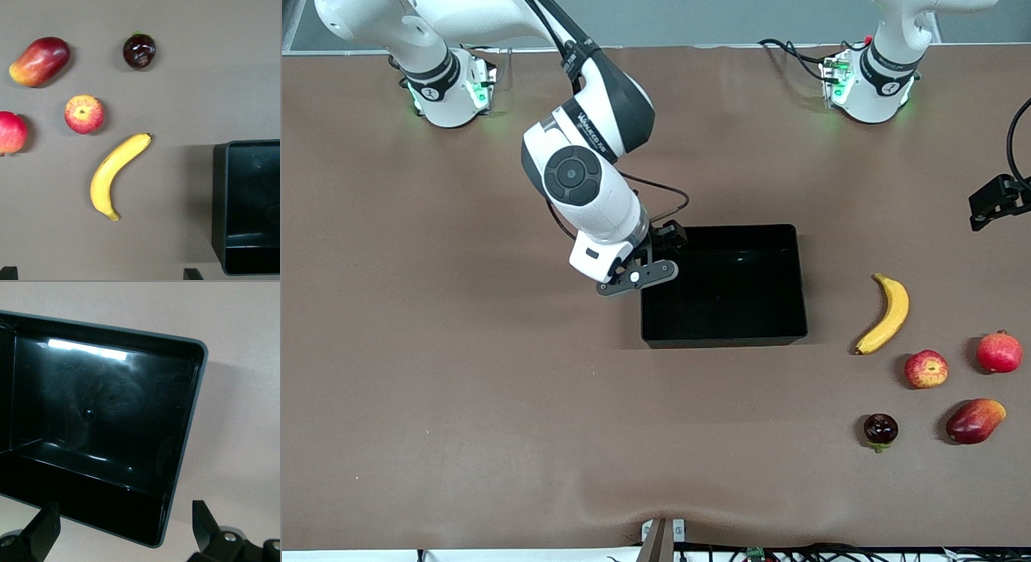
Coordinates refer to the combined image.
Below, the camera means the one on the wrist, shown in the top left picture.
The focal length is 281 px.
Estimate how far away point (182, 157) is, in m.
0.57
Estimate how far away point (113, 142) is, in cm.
57.6
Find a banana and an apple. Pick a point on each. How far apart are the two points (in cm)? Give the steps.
Banana: pixel (105, 172), depth ≈ 54.8 cm
Apple: pixel (84, 114), depth ≈ 50.8 cm
Difference across the image ≈ 11.1 cm
Depth difference = 54.8 - 50.8 = 4.0 cm
Total distance = sqrt(difference across the image^2 + depth difference^2) = sqrt(11.1^2 + 4.0^2) = 11.8 cm
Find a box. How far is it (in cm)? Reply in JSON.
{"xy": [218, 210], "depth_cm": 52.6}
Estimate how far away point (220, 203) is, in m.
0.52
